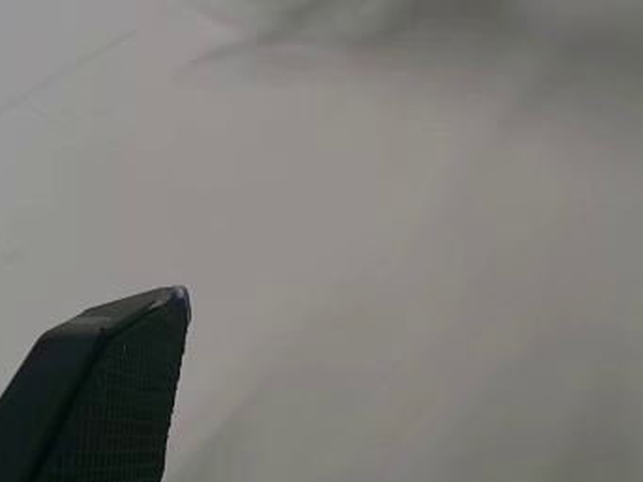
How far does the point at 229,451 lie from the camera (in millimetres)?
156

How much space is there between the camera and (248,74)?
0.260 metres

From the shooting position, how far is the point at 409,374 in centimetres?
16.5

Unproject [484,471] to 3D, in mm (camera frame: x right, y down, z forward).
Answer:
(32, 46, 145)

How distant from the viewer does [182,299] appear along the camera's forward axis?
0.347 ft

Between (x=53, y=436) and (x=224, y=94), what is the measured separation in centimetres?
19.9

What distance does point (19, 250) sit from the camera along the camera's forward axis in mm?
211

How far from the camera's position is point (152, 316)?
92 millimetres

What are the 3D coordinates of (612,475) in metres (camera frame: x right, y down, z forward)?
(0.055, 0.044, 0.136)

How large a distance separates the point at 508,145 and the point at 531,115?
0.016m

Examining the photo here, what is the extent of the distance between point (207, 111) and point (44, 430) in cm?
19.1

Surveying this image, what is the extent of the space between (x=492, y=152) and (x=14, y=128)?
0.157m

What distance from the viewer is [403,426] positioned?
0.156 meters

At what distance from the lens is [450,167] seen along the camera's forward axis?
0.214m

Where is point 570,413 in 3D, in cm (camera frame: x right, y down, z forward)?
(5.1, 3.5, 14.7)

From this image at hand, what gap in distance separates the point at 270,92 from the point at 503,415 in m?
0.141

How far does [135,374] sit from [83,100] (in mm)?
197

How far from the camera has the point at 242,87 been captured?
0.254 meters
